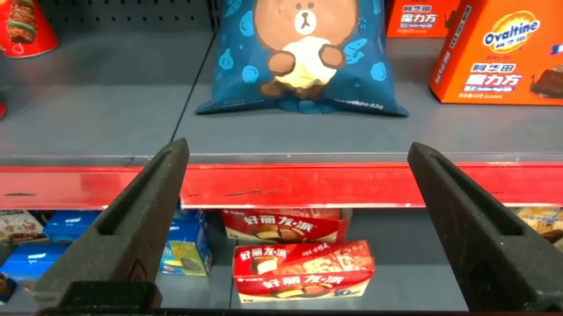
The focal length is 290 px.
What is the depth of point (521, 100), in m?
0.285
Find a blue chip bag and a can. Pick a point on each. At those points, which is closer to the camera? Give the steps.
Blue chip bag: pixel (303, 62), depth ≈ 23.7 cm
Can: pixel (28, 36), depth ≈ 37.7 cm
Depths: 23.7 < 37.7
Answer: blue chip bag
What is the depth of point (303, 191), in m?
0.252
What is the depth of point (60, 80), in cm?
34.8
